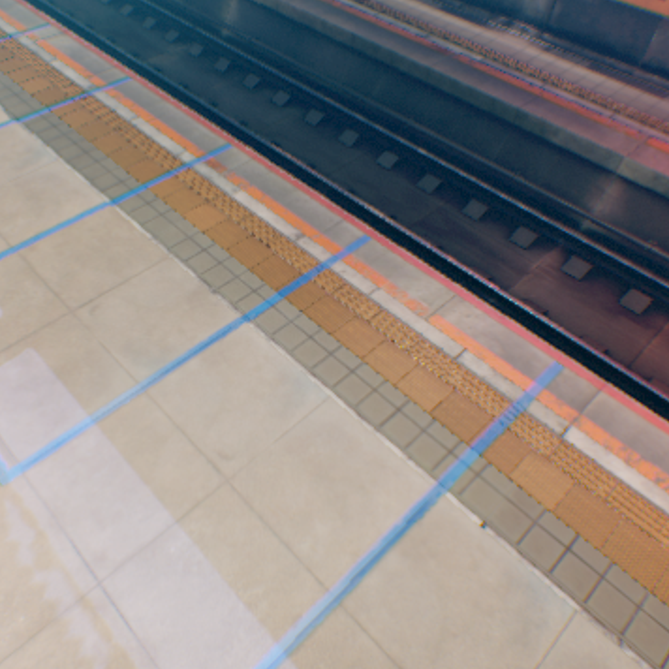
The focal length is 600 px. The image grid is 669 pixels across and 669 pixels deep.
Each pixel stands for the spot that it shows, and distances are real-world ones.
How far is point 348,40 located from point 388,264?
7097 millimetres

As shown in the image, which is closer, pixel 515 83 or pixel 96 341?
pixel 96 341

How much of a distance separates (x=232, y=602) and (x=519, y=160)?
9484mm

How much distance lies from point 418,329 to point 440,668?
12.2 ft

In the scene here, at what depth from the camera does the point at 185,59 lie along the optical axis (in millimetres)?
13978

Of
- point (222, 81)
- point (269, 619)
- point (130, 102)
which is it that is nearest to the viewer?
point (269, 619)

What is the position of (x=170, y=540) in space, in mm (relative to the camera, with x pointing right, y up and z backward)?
(-1581, -1941, -5625)

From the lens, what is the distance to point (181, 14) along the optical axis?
51.5 ft

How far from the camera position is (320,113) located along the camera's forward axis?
496 inches

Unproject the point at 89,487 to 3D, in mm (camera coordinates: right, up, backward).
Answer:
(-2477, -1530, -5834)

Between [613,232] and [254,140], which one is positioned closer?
[613,232]

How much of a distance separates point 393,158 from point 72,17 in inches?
394

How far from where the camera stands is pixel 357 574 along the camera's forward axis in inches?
223

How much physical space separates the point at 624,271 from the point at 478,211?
2.52m

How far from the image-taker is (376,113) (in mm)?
13041

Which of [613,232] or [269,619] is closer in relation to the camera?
[269,619]

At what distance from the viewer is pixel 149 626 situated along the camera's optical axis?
515 cm

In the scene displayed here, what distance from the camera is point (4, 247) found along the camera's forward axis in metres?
7.77

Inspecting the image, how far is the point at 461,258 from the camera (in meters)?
10.4

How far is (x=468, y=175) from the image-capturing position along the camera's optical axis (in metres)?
11.3

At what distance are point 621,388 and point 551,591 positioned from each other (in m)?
3.91

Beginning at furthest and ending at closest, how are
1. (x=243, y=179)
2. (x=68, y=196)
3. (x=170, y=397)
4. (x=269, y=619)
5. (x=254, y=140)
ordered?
(x=254, y=140)
(x=243, y=179)
(x=68, y=196)
(x=170, y=397)
(x=269, y=619)

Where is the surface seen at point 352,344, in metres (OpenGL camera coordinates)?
(0.18, -0.11, -7.38)
